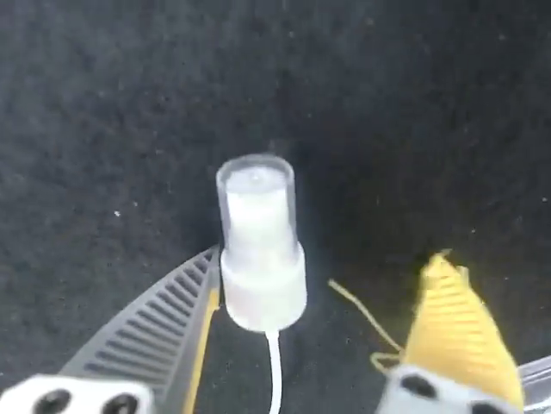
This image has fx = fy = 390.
Checking: how far is point (x=337, y=386) from my camera right now? Use inches. Format: JSON
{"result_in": 6.7}

Checking: how far is point (x=317, y=146) from my camera right now? Use inches. Format: JSON
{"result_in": 4.1}

Checking: how far is point (x=275, y=265) from my camera right now? Use inches. Format: JSON
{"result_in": 4.6}

Checking: how far is point (x=458, y=200) from my camera right now? Use inches. Format: JSON
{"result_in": 4.6}

